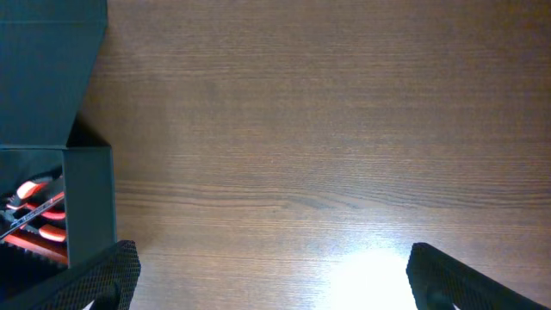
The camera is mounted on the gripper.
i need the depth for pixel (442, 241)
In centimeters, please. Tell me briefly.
Pixel (442, 241) appears at a camera distance of 37.0 centimeters.
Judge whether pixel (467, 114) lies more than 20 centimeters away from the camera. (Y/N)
Y
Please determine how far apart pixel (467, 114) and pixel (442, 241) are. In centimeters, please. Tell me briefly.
The Euclidean distance from pixel (467, 114) to pixel (442, 241) measures 17.1 centimeters.
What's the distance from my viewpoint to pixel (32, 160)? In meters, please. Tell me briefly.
Seen from the camera, pixel (32, 160) lies at a depth of 0.385 meters.
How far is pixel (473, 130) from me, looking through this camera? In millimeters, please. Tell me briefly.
Along the camera's viewing axis, pixel (473, 130) is 359 millimeters out.
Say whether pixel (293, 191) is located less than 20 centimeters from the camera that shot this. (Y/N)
N
